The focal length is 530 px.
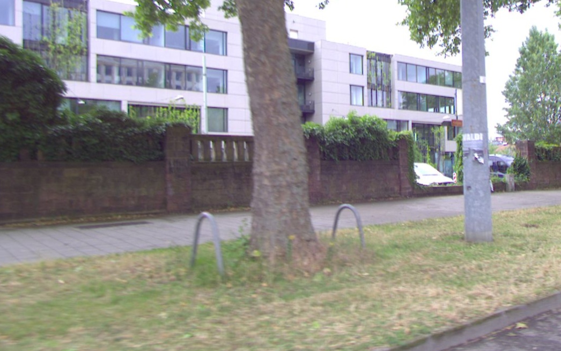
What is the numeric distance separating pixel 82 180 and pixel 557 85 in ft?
157

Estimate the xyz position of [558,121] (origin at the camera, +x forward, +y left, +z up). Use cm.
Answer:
(4912, -2734, 514)

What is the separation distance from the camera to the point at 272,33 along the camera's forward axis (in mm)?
6722

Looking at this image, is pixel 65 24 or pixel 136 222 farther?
pixel 65 24

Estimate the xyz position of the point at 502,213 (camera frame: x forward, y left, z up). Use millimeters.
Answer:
(13380, -5834, -965)

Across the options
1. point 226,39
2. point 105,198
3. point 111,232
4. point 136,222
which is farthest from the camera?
point 226,39

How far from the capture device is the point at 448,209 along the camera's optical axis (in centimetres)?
1503

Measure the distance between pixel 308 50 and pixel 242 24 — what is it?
58.0 m

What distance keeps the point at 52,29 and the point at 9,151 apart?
3670 centimetres

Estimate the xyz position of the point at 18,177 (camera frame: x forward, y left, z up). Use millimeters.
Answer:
(13735, 6128, -15)

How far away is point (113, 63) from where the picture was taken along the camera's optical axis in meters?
50.2

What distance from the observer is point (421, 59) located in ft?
231

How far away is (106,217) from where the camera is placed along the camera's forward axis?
47.6 ft

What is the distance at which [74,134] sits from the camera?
14.4 metres

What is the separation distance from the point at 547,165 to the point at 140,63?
36.9 meters

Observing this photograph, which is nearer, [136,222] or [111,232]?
[111,232]

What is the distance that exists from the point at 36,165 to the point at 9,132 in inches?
36.5

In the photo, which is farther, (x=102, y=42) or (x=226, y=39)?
(x=226, y=39)

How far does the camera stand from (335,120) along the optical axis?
1951 cm

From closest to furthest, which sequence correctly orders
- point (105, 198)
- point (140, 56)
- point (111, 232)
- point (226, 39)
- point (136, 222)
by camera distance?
point (111, 232)
point (136, 222)
point (105, 198)
point (140, 56)
point (226, 39)

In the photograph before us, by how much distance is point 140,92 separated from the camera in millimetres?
50283

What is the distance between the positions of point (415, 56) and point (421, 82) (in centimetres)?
361

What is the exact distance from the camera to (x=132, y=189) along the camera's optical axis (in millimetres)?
15135
